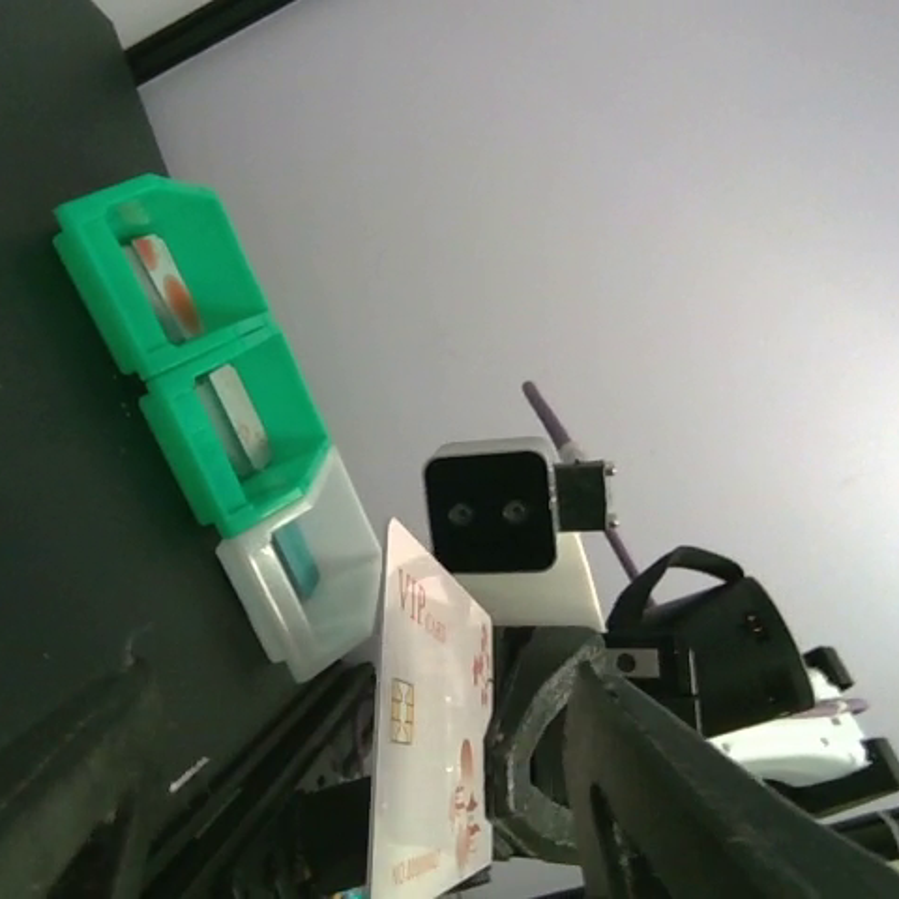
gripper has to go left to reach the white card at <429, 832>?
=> No
